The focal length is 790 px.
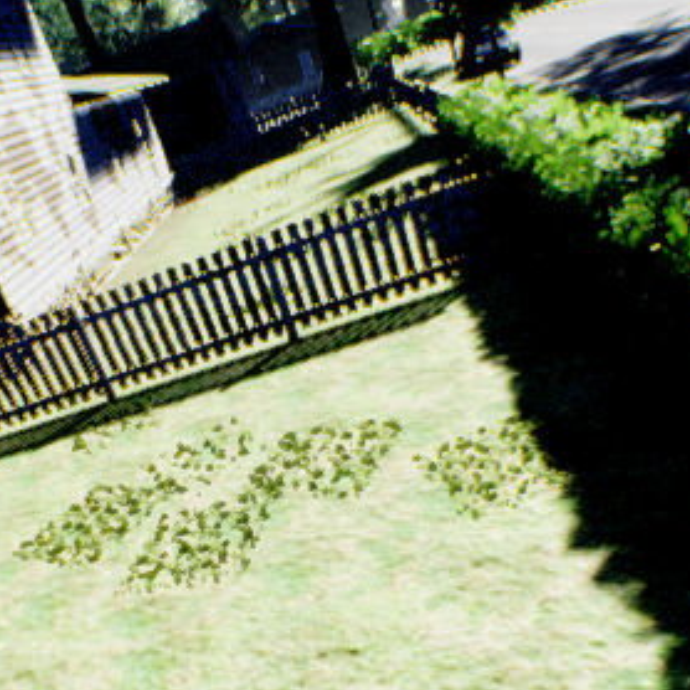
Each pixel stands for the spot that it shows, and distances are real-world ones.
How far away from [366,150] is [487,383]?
2193 centimetres

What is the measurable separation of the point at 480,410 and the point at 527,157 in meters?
3.77

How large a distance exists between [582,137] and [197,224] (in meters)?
19.6

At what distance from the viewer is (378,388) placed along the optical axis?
9.72 m

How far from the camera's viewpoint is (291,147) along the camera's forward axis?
124 feet

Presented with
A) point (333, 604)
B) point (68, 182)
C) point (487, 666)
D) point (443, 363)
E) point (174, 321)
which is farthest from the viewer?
point (68, 182)

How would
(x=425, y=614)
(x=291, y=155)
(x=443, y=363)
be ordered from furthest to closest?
(x=291, y=155) > (x=443, y=363) > (x=425, y=614)

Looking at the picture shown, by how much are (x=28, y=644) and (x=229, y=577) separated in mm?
1997

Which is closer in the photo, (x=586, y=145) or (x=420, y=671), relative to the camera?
(x=420, y=671)

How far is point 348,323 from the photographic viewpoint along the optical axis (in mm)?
12400

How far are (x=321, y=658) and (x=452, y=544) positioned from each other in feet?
4.88

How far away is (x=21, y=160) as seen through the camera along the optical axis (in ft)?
64.3

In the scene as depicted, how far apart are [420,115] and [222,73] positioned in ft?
52.5

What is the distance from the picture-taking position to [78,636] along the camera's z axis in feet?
21.4

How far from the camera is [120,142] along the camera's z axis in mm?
29040

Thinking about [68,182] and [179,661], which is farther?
[68,182]

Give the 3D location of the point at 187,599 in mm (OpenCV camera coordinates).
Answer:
(-1383, 2230, 6606)

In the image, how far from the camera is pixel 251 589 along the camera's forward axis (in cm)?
647

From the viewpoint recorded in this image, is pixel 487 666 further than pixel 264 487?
No

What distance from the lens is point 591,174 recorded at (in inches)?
342

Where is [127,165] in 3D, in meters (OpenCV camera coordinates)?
(-7.74, -6.10, 29.07)

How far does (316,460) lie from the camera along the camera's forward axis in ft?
27.4

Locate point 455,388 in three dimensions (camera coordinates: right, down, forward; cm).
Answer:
(118, 54, 904)
